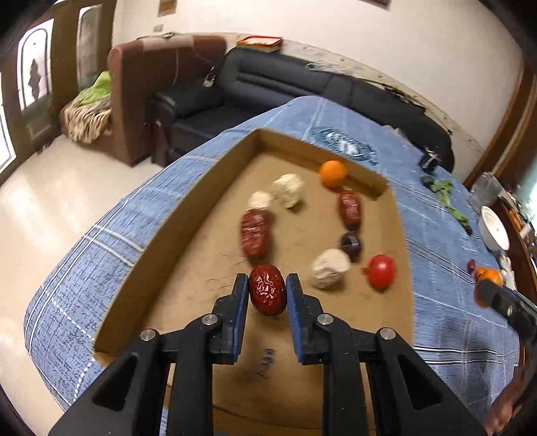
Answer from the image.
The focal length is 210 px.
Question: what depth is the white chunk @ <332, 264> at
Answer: 14.7 cm.

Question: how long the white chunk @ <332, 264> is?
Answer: 3.6 cm.

